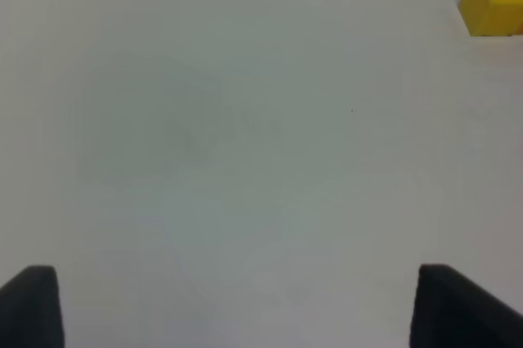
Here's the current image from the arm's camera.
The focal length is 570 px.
If the end effector travels 20 inches straight along where it's pointed, does it stop short of the yellow block? (yes/no)
No
Which way, and how far, should the hand shift sideways to be centered on the yellow block? Answer in a sentence.
The sideways correction needed to align the end effector with the yellow block is 8.3 inches right.
